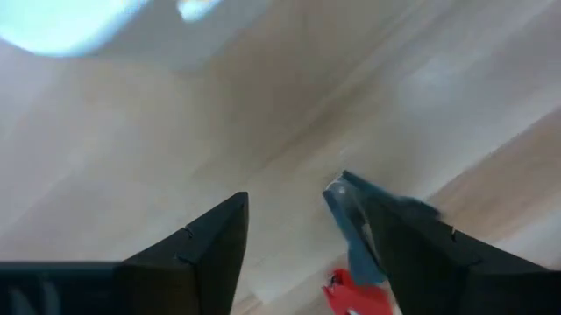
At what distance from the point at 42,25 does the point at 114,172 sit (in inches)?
3.41

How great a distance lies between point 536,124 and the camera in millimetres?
144

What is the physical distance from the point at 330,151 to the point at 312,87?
35 millimetres

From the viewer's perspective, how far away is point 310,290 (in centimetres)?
16.5

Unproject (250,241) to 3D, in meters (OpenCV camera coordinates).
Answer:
(-0.018, 0.046, 0.162)

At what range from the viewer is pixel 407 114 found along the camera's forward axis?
14.7 centimetres

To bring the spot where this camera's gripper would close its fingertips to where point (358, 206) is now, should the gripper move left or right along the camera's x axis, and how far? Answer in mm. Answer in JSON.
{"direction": "right", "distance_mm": 28}

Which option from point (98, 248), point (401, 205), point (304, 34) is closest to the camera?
point (401, 205)

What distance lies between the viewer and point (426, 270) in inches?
2.71

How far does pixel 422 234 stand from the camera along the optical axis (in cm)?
7.0

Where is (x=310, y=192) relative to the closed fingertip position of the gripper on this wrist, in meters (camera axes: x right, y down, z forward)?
(0.005, -0.001, 0.046)

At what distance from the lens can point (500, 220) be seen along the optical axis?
152mm

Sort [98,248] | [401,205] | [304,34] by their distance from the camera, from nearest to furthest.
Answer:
[401,205]
[304,34]
[98,248]

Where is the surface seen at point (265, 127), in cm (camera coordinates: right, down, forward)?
(-0.9, -1.8, 15.2)

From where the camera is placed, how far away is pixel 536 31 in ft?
0.450

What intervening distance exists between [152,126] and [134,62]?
0.035 metres

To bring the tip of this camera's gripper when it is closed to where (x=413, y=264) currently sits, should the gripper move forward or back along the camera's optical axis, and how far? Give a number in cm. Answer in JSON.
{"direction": "back", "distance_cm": 3.5}

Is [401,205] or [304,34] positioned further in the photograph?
[304,34]

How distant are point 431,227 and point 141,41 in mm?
158

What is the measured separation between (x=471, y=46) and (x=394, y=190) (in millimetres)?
81

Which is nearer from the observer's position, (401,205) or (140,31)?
(401,205)

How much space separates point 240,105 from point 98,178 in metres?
0.093

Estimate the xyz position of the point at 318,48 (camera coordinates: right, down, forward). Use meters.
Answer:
(0.018, -0.057, 0.145)

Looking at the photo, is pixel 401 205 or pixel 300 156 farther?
pixel 300 156

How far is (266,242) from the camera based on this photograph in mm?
162

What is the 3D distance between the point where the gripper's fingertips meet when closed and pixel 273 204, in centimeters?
5.1

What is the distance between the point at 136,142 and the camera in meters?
0.158
